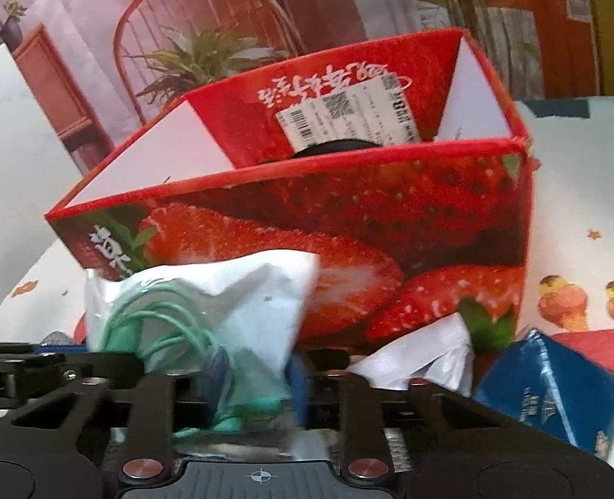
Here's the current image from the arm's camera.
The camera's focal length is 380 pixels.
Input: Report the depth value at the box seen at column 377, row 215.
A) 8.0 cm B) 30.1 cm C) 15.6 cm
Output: C
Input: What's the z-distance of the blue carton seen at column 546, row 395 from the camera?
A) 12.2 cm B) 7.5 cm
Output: A
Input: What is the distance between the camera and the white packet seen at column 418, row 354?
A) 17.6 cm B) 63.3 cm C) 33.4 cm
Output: A
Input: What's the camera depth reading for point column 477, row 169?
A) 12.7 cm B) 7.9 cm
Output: A
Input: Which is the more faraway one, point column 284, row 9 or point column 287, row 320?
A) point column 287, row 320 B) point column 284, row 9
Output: B
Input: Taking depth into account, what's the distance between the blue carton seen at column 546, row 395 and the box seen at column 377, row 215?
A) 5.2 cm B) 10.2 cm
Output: B
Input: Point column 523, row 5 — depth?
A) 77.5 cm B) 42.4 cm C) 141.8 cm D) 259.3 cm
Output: B
